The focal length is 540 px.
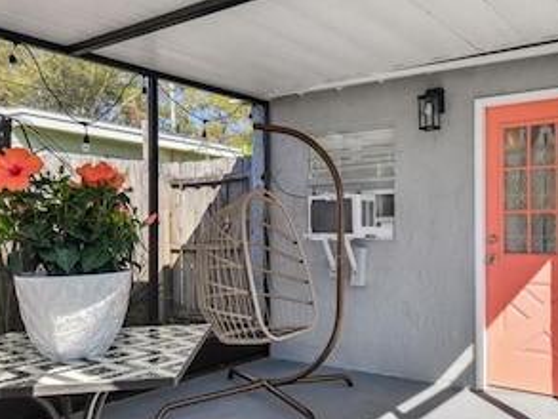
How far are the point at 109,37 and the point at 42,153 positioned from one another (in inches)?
33.9

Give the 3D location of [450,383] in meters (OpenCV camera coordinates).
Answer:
(1.28, 1.29, 3.83)

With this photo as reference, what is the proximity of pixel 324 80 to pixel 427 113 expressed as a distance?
934 mm

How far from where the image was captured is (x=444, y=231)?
390 cm

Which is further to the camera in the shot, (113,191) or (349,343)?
(349,343)

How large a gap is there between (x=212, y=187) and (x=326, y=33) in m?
1.98

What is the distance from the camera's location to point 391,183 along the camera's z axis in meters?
4.25

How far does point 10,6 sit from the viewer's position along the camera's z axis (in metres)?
3.03

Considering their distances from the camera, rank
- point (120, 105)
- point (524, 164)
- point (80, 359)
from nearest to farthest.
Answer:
point (80, 359) → point (524, 164) → point (120, 105)

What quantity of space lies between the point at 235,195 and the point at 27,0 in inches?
92.9

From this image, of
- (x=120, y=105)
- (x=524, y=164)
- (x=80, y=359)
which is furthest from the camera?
(x=120, y=105)

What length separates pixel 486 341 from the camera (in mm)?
3699

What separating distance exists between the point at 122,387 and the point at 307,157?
11.3ft

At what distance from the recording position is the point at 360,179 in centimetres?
443

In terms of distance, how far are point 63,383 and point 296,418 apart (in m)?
2.15

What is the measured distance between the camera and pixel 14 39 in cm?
344

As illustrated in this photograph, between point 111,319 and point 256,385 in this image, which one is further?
point 256,385

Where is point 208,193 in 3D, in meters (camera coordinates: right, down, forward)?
(-0.59, -0.14, 4.85)

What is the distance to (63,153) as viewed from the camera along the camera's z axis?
3.76 metres

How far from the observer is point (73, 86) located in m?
3.96

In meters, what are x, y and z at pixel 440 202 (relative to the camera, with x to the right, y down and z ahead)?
(1.23, -0.05, 3.93)

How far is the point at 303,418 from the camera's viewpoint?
3308 millimetres
